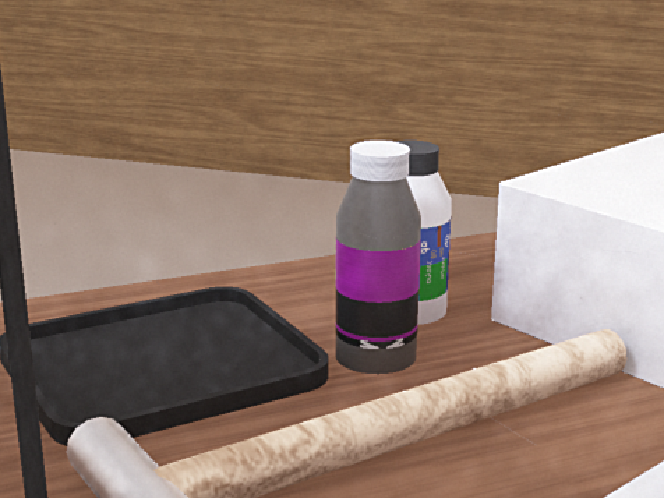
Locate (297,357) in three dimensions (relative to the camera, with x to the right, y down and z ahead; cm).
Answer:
(-1.8, 5.9, 61.3)

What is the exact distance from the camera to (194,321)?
2.157 feet

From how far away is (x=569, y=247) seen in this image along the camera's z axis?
609 millimetres

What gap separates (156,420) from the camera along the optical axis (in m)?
0.54

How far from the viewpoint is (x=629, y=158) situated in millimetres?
684

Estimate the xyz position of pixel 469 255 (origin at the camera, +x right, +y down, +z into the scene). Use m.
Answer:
(0.094, 0.005, 0.767)

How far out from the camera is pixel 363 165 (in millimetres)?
571

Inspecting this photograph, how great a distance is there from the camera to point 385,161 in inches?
22.33

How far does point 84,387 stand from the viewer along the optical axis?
0.58m

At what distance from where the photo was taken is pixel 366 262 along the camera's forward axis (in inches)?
22.81

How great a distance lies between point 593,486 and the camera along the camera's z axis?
497 mm
